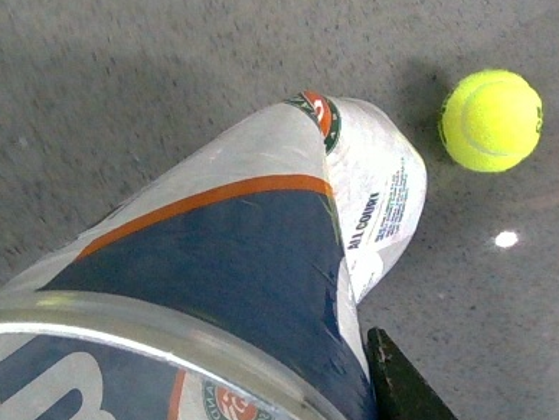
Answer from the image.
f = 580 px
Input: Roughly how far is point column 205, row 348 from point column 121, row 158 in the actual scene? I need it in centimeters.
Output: 21.6cm
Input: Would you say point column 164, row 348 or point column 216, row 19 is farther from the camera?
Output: point column 216, row 19
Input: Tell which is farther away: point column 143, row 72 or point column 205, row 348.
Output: point column 143, row 72
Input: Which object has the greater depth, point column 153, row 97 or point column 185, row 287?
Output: point column 153, row 97
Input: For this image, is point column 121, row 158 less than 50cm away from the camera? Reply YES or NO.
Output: YES
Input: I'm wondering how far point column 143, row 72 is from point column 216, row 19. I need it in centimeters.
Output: 6.1cm
